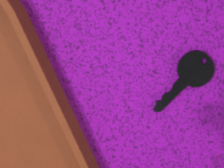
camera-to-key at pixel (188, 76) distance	25.4 cm.
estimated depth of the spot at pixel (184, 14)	24.9 cm.
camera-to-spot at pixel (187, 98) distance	26.1 cm.
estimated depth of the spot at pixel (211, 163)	26.9 cm.
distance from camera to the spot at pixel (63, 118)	25.4 cm.
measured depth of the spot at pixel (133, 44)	25.8 cm.
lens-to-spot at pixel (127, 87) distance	26.6 cm.
